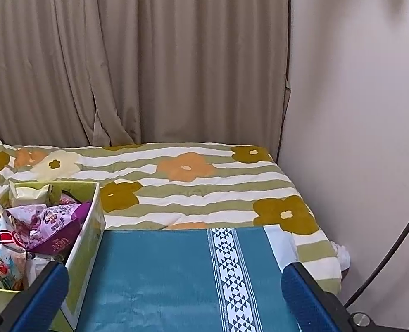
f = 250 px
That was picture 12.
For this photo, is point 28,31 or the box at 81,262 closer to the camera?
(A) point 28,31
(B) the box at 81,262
B
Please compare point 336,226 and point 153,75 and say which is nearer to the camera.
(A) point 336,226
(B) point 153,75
A
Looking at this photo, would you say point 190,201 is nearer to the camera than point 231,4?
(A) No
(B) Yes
B
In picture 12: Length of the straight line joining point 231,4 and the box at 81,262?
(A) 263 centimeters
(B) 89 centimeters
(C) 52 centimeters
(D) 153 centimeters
D
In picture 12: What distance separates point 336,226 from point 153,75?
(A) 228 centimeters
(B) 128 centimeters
B
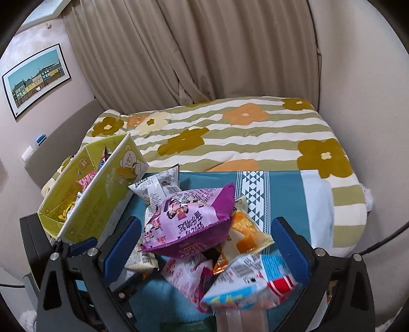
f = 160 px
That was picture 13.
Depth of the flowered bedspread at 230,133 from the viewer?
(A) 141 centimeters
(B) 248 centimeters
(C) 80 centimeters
C
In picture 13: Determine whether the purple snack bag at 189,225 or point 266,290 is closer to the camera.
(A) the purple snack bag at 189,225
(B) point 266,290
B
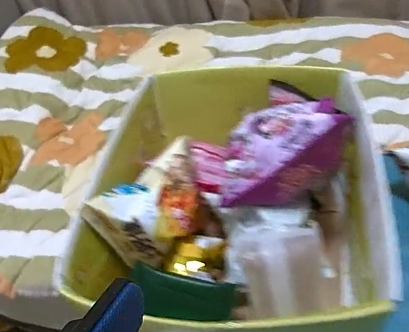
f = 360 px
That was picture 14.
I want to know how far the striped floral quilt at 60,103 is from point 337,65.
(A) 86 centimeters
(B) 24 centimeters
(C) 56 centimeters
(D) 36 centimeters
A
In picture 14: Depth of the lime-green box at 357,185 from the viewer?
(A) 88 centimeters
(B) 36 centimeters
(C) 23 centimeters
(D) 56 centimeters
B
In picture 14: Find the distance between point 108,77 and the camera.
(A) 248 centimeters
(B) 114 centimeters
B
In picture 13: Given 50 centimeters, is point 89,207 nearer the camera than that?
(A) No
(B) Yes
B
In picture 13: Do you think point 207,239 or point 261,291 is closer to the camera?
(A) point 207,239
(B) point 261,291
B
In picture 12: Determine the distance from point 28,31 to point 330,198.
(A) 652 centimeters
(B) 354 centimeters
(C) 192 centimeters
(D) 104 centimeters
C
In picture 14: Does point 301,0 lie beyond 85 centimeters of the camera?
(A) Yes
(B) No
A
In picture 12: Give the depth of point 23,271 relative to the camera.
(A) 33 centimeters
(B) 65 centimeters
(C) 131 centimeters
A
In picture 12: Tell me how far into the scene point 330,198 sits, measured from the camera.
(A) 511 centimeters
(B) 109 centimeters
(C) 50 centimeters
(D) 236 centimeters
B
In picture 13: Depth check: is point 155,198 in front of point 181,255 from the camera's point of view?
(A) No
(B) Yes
A
